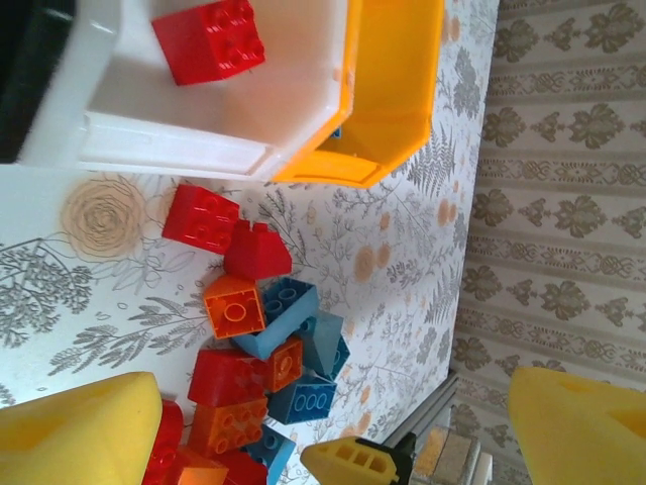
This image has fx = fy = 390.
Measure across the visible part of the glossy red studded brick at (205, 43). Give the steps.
Physical size ≈ 4.8 cm
Endpoints: (165, 55), (255, 29)
Apparent size = √((255 - 165)² + (55 - 29)²) = 94 px
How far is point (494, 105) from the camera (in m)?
0.69
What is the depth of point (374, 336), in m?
0.45
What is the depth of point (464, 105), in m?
0.57
